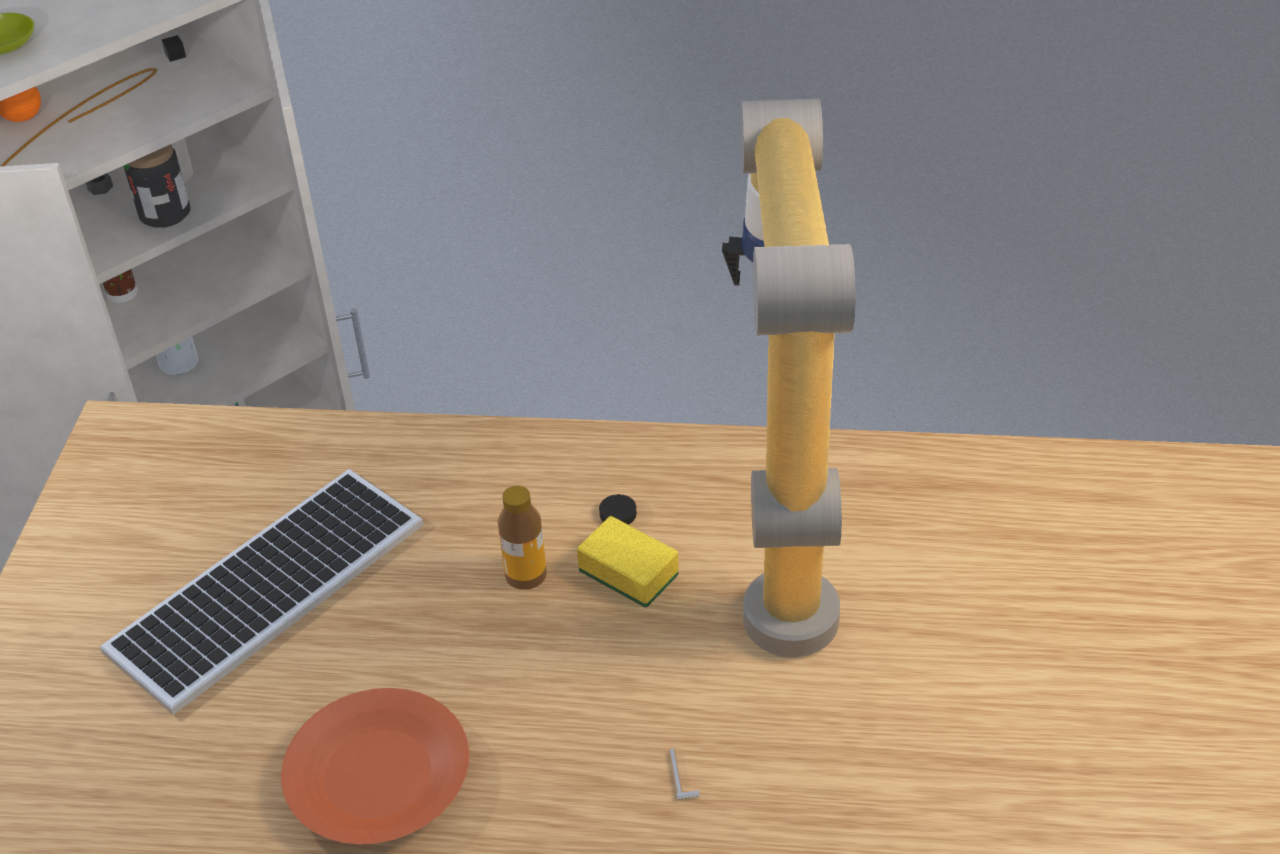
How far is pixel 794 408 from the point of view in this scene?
1565 mm

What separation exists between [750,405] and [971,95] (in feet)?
4.086

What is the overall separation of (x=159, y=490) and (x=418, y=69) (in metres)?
2.445

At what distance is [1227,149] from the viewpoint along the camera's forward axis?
3847 millimetres

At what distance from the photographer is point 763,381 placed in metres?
3.319

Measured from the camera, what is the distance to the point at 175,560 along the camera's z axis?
1.914 metres

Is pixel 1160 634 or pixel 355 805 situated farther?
pixel 1160 634

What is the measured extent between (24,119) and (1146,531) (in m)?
1.864

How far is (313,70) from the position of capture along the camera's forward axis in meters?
4.250

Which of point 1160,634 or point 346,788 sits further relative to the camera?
point 1160,634

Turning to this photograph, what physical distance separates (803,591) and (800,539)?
3.61 inches

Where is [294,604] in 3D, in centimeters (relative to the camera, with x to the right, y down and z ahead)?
(-38.2, 19.6, 183.6)

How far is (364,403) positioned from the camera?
130.48 inches

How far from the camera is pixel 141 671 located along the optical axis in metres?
1.778

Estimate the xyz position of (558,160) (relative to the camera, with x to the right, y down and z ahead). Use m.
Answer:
(-0.192, -0.627, 3.914)

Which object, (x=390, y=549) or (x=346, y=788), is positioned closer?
(x=346, y=788)

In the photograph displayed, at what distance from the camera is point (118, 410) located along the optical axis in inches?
82.92
